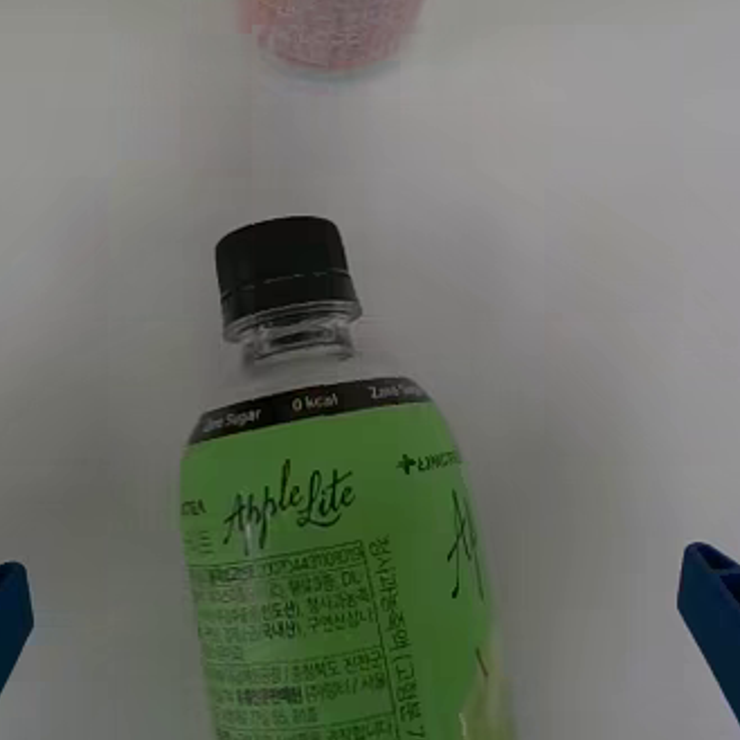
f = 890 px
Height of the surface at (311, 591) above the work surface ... 64 millimetres
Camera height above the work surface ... 236 millimetres
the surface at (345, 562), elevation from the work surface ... 65 millimetres
